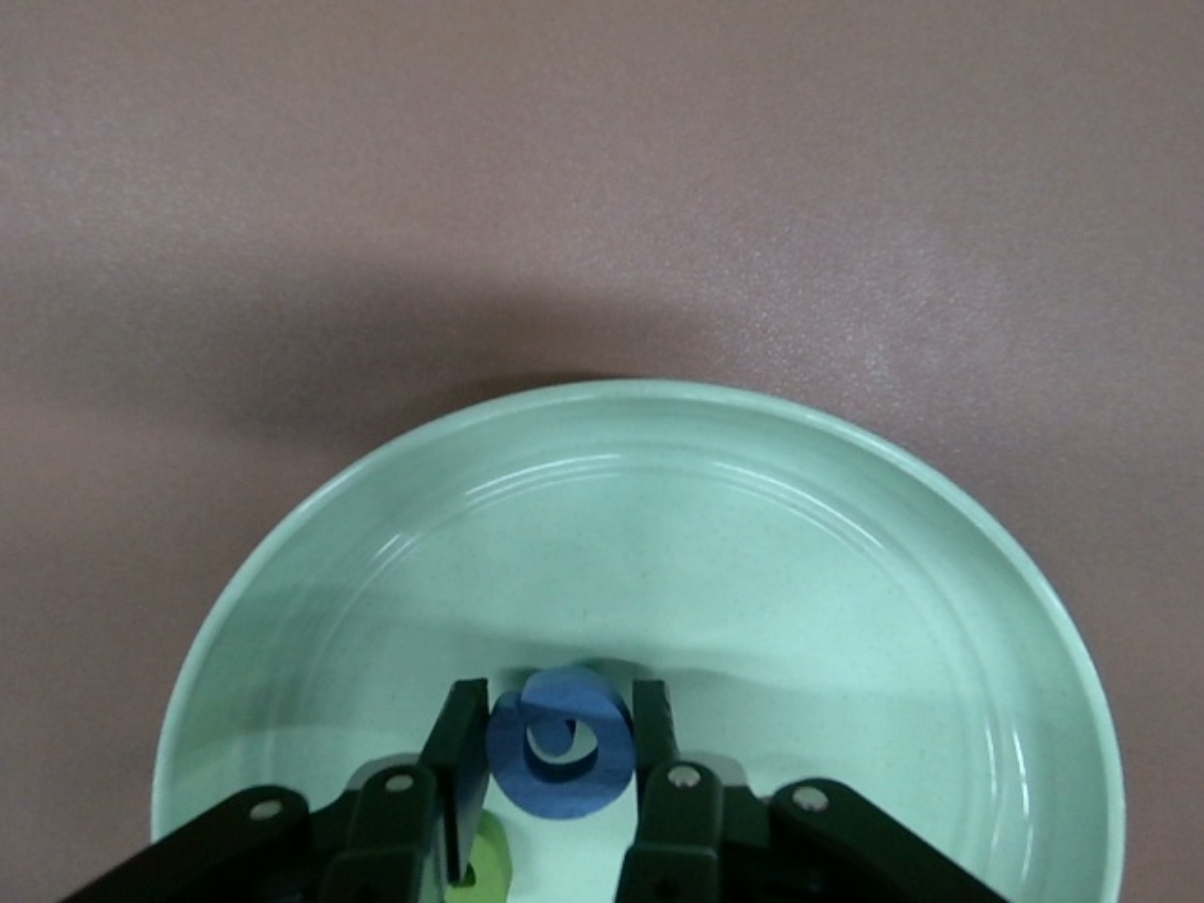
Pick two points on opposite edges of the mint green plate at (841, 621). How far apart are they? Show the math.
True size ≈ 16.6 cm
Edges: (224, 593), (1091, 661)
Size in the image = sqrt((1091 - 224)^2 + (661 - 593)^2) = 870 px
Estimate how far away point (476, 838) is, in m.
0.162
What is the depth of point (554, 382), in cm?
15.7
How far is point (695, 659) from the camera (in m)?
0.162
